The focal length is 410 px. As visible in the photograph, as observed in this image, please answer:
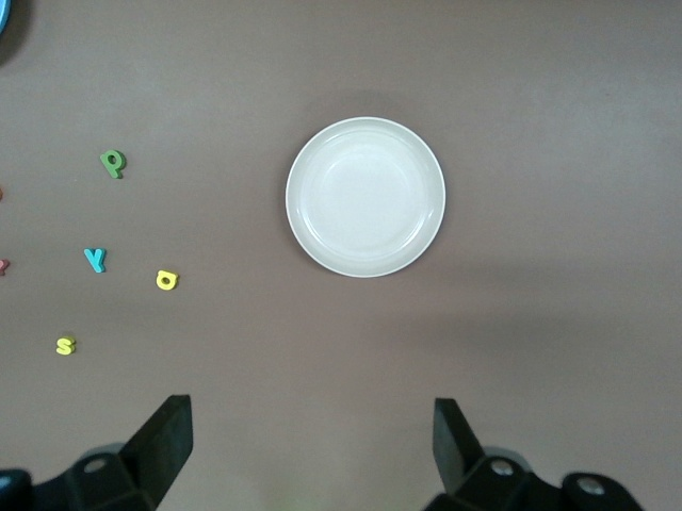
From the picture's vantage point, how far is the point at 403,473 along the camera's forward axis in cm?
62.3

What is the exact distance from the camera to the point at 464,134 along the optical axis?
0.520 meters

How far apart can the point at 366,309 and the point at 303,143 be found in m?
0.236

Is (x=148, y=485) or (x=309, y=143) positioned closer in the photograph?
(x=148, y=485)

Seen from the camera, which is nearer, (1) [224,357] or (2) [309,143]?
(2) [309,143]

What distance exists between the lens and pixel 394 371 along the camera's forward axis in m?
0.587

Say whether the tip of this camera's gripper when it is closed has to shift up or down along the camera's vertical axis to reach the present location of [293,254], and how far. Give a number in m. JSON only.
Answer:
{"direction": "up", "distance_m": 0.063}

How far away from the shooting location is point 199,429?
0.608m

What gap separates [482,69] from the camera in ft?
1.652

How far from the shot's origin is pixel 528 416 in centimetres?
60.1

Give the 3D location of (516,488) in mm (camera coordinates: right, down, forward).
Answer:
(41, 55, 97)

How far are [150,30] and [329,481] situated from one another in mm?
667

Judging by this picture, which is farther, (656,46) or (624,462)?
(624,462)

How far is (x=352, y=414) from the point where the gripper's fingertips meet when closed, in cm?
47.1

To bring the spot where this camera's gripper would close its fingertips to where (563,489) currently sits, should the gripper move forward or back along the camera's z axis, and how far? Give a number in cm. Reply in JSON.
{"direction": "back", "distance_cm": 6.6}

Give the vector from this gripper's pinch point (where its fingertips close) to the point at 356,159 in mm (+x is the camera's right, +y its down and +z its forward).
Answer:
(27, -184, 357)

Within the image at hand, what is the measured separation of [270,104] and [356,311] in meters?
0.292

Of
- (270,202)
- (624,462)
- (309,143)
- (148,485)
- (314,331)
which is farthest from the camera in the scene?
(624,462)

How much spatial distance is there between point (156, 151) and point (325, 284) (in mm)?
278

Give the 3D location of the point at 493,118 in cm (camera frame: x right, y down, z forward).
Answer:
(18.9, -17.4, 51.6)

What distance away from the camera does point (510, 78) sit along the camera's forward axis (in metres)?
0.506

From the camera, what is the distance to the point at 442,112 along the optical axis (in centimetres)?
51.4

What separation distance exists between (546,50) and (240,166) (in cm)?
40.5

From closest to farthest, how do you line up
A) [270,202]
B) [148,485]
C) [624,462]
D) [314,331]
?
[148,485] < [270,202] < [314,331] < [624,462]

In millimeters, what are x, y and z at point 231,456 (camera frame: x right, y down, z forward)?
(-169, 300, 618)

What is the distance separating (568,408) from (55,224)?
76.1cm

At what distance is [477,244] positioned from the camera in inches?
21.60
